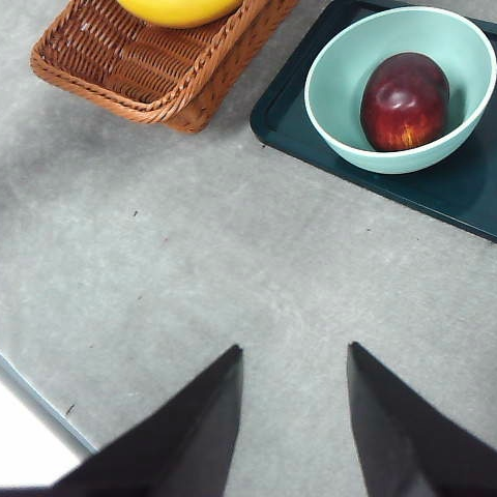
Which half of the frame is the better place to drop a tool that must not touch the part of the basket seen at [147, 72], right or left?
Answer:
Right.
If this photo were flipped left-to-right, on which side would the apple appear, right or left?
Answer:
Left.
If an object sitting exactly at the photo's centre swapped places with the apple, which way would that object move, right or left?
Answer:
Right.
